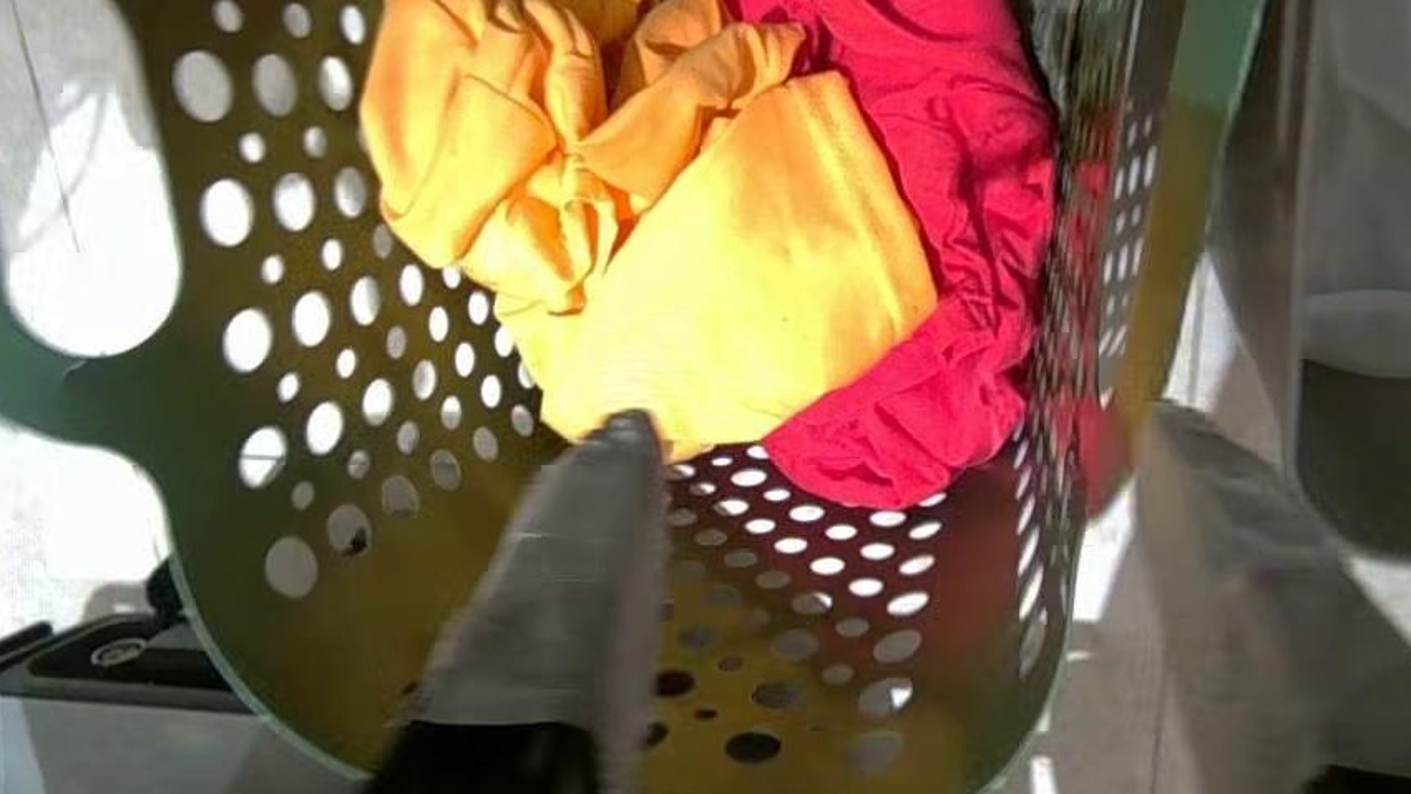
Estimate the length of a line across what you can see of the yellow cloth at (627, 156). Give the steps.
True size ≈ 15.8 cm
Edges: (473, 280), (791, 25)
Apparent size = √((791 - 473)² + (280 - 25)²) = 408 px
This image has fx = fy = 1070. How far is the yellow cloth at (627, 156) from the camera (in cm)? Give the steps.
Depth = focal length · true size / apparent size = 1070 · 15.8 / 408 = 41.4 cm
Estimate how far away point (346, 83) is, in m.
0.395
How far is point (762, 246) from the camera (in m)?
0.406
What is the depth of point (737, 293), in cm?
40.9
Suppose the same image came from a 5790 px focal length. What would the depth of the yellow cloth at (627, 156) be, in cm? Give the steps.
Depth = focal length · true size / apparent size = 5790 · 15.8 / 408 = 224.2 cm
